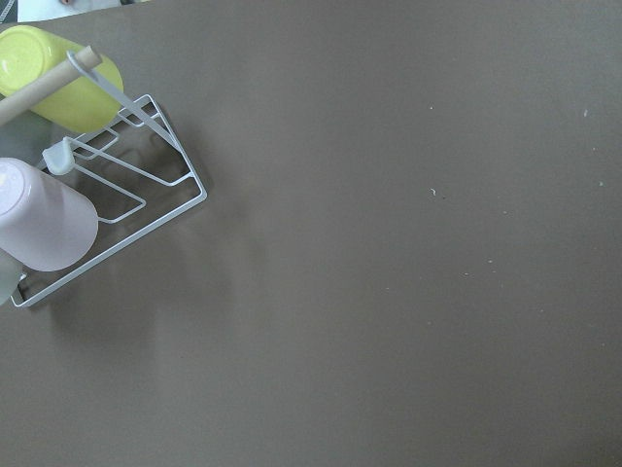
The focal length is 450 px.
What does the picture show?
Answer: A white wire rack with a wooden handle holds several upside-down cups, including a yellow and a pale pink one, on a plain grey-brown surface.
Distance from camera to the cup rack at 108,213: does it exceed 80 cm?
Answer: No.
Tell me the distance from the camera to pixel 514,338. I need it in centimetres. Just the number.
Answer: 41.4
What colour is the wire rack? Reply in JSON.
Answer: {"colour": "white"}
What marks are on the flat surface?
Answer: It has a few small, pale specks scattered over it.
